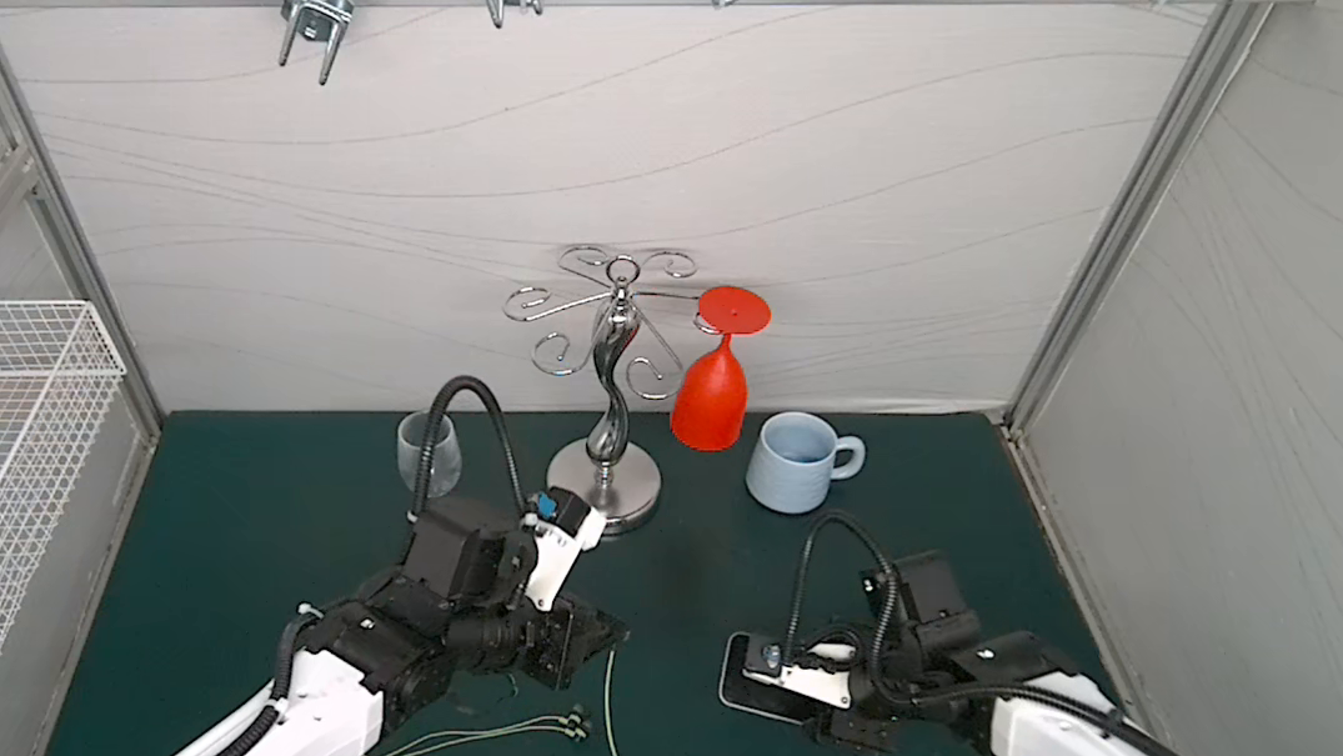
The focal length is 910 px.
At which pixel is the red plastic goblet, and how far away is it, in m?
(708, 412), 0.998 m
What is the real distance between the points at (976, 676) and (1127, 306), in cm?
68.6
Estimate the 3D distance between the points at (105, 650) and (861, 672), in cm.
81.1
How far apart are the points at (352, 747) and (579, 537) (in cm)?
24.6
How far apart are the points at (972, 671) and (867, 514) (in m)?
0.557
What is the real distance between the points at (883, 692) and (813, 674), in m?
0.056
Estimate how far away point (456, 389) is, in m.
0.638
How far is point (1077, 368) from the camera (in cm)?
117.3
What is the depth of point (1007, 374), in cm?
122.5
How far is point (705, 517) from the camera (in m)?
1.147
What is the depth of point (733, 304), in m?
0.941
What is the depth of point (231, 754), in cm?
49.3
